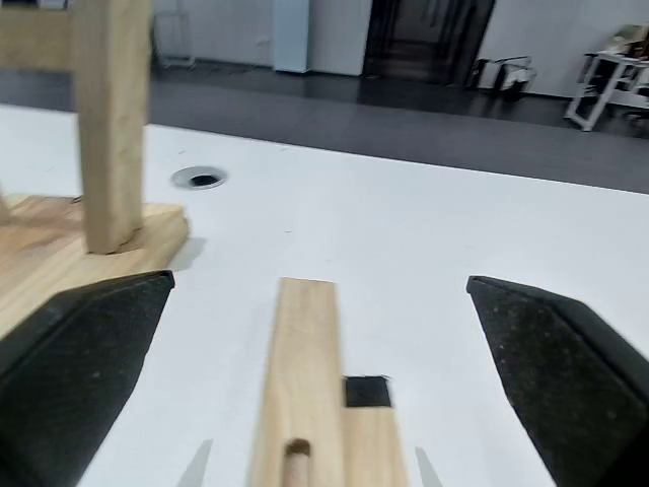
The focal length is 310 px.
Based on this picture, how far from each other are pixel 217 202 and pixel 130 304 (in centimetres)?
23.0

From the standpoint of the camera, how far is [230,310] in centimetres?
19.1

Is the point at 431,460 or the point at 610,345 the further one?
the point at 431,460

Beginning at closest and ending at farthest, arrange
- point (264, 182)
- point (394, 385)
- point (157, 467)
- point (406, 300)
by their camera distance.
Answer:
1. point (157, 467)
2. point (394, 385)
3. point (406, 300)
4. point (264, 182)

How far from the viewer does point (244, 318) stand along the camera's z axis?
18.7 cm

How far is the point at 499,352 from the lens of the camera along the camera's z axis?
0.083 metres

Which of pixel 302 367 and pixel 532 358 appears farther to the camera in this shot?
pixel 302 367

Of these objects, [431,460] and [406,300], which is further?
[406,300]

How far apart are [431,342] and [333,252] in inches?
3.96

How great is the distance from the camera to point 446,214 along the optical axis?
0.994 feet

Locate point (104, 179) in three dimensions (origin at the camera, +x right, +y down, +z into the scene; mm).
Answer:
(-120, -45, 170)

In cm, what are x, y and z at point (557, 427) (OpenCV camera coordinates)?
(4.8, 3.4, 6.3)

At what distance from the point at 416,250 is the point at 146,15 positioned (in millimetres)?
224

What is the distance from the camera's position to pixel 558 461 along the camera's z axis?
0.207ft

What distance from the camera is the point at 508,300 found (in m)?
0.079

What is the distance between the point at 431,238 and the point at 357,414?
176mm

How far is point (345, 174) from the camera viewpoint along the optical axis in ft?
1.181

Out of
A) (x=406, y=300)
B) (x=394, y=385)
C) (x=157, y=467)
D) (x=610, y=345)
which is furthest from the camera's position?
(x=406, y=300)

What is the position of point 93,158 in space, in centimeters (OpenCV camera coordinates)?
(-12.3, -5.5, 16.5)

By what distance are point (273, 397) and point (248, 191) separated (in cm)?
23.0

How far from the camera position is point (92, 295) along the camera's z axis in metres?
0.067

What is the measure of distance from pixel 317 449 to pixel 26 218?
0.805 feet

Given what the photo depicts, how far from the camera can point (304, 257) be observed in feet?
0.778
